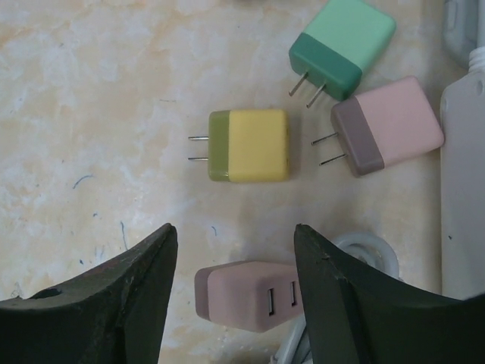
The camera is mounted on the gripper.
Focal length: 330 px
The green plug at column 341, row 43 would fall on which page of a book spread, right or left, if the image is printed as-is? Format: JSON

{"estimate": "right"}

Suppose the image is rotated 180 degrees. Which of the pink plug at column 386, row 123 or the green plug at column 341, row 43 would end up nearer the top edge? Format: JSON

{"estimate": "the pink plug"}

